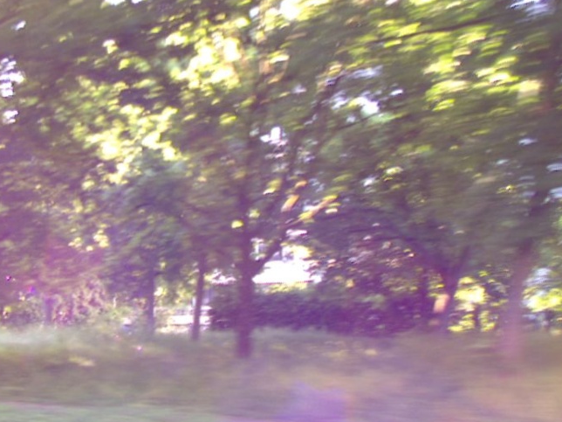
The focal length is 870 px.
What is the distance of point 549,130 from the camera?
38.4ft

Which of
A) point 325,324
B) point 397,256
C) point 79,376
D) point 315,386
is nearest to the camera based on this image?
point 315,386

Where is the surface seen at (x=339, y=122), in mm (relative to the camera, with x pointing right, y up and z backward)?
(1185, 1871, -20461)

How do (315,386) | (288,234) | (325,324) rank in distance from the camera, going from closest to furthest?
(315,386) → (288,234) → (325,324)

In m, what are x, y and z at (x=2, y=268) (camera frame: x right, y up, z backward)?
(-5.94, -1.13, -18.00)

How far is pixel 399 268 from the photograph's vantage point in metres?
34.8

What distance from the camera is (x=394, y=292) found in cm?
3555

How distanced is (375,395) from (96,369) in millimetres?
7118

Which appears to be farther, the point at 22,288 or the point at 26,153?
the point at 22,288

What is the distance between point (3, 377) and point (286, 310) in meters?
22.8

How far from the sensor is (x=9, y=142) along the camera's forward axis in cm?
1754

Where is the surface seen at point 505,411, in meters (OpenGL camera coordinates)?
(2.62, -2.35, -11.12)

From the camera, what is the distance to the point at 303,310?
3847 cm

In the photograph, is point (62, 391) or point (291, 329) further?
point (291, 329)

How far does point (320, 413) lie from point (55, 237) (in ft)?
32.1

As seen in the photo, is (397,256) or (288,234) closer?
(288,234)

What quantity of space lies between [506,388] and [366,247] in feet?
46.7

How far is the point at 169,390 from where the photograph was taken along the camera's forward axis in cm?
1327

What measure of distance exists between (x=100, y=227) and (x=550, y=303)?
19.7m

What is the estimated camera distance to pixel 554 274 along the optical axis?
34.6 metres

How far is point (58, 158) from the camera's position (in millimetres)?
18691

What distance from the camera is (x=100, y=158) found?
23841 millimetres

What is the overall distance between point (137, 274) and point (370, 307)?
1572 centimetres
